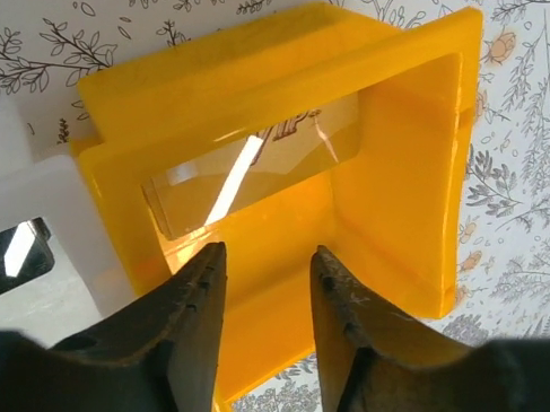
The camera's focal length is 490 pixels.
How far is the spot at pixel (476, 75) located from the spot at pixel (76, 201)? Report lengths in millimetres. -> Best guess: 127 millimetres.
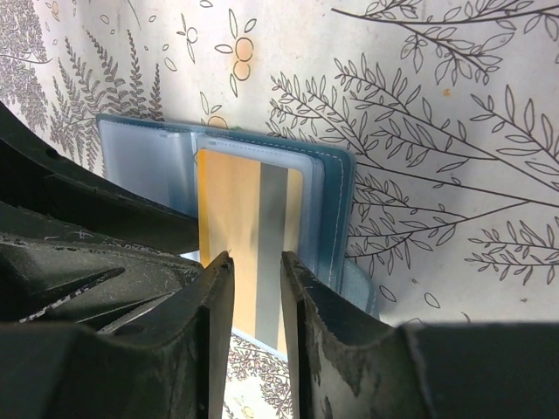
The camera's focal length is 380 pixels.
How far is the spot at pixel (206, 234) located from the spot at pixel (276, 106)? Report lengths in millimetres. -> Best guess: 68 millimetres.
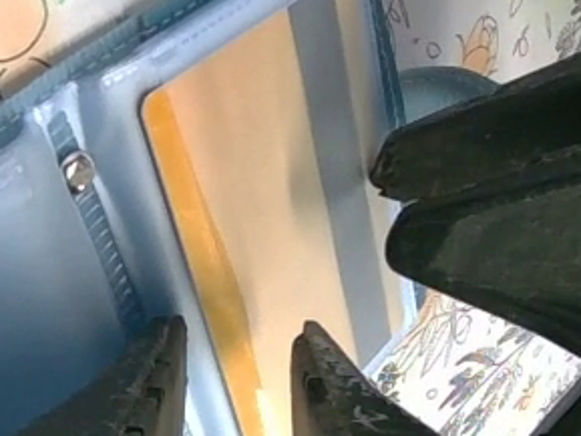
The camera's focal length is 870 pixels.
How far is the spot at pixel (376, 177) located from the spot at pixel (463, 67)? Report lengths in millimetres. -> Best guess: 54 millimetres.
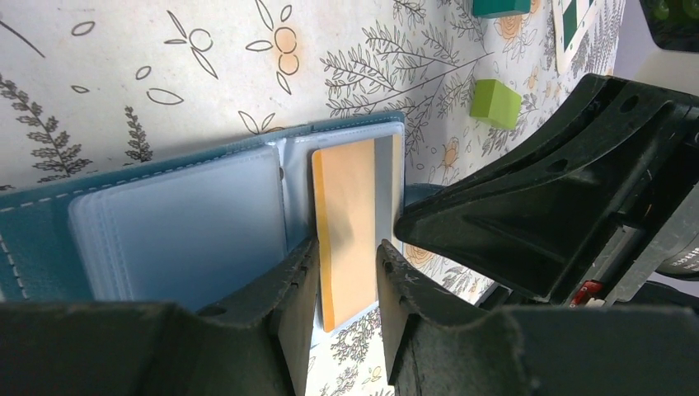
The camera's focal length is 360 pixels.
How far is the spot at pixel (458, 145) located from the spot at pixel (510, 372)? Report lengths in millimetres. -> Best guess: 217 millimetres.
